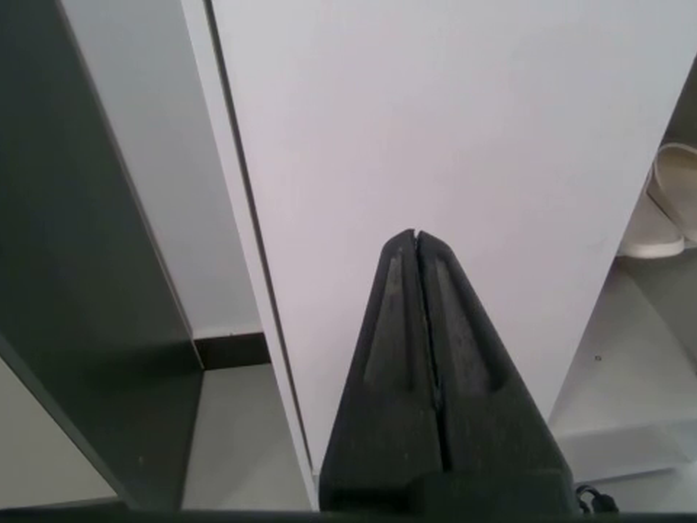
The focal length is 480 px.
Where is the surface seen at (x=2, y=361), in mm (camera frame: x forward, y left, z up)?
(315, 222, -64)

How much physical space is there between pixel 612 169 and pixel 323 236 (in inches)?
6.64

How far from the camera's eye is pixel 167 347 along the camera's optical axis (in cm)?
58.0

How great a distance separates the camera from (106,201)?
458 mm

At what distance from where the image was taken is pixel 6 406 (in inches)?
13.56

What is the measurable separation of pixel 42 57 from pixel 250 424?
18.56 inches

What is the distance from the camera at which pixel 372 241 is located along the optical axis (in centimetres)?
27.7

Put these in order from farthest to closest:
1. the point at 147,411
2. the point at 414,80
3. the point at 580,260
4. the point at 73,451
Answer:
the point at 147,411 > the point at 73,451 > the point at 580,260 > the point at 414,80

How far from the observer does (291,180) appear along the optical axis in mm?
247

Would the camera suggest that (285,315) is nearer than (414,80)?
No

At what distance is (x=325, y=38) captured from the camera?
0.207 meters

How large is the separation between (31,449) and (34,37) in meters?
0.316

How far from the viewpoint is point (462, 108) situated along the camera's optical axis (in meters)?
0.231

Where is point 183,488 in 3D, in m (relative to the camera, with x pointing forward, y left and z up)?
(0.579, 0.199, -0.275)

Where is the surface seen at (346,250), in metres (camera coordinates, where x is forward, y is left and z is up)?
(0.279, 0.001, 0.006)

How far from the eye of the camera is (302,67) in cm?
21.3

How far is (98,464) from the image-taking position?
409 mm

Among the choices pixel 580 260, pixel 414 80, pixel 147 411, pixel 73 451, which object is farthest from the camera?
pixel 147 411

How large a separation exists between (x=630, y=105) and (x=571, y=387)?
1.196 ft

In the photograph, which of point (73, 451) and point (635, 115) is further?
point (73, 451)

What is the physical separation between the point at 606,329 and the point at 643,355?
5.0cm

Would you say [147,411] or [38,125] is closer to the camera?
[38,125]

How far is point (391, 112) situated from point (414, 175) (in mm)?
37
